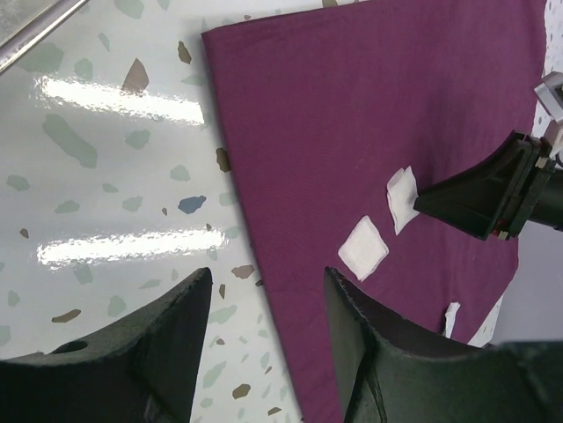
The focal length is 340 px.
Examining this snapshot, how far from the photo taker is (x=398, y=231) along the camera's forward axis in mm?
402

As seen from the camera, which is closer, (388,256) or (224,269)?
(224,269)

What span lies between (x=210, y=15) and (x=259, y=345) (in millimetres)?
253

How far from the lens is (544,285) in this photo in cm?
73.5

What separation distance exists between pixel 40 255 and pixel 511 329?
925 millimetres

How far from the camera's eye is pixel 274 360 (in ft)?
1.04

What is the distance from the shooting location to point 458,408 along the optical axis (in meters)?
0.04

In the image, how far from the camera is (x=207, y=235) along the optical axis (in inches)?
9.45

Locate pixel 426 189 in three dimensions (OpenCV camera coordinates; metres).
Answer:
(0.160, -0.029, 0.393)

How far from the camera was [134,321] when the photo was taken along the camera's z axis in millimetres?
89

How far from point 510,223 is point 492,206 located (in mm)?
23

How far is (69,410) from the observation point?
0.174 ft

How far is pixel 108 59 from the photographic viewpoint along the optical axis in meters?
0.18

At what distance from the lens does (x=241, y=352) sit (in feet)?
0.94

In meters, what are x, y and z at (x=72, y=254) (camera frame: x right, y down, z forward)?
(-0.118, 0.022, 0.187)

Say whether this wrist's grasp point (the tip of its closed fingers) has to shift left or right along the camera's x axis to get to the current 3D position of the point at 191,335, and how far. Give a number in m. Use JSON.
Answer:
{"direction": "left", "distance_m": 0.023}

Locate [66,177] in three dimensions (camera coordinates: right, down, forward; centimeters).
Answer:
(-11.5, -1.9, 17.7)

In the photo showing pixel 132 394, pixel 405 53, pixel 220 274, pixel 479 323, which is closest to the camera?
pixel 132 394

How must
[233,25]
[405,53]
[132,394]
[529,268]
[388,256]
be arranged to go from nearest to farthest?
[132,394] → [233,25] → [405,53] → [388,256] → [529,268]

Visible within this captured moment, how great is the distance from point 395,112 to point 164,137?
0.764 ft

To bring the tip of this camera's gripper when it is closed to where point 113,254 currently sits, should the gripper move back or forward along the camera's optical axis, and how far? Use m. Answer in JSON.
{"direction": "forward", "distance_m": 0.053}

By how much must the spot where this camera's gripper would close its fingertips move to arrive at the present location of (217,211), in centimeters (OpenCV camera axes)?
(-4.1, -2.6, 9.3)

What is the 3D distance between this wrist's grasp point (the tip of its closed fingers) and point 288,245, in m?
0.14

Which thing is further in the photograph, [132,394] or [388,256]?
[388,256]

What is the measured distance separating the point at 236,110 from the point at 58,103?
0.10 metres

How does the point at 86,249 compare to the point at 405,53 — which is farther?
the point at 405,53

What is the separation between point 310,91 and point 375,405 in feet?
0.77
